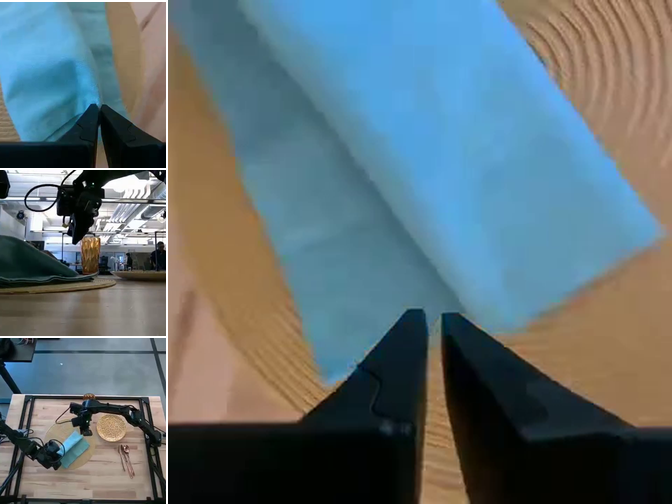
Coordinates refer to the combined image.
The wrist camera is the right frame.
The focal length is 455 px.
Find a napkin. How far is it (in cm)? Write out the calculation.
Location: (420, 154)
Edges: (253, 203), (550, 78)
Span in the image = sqrt((550 - 253)^2 + (203 - 78)^2) = 322 px
True span: about 15.9 cm
Depth = focal length * true span / span in the image = 455 * 15.9 / 322 = 22.5 cm
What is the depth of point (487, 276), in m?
0.203
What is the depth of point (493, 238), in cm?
20.2
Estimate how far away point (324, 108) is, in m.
0.227
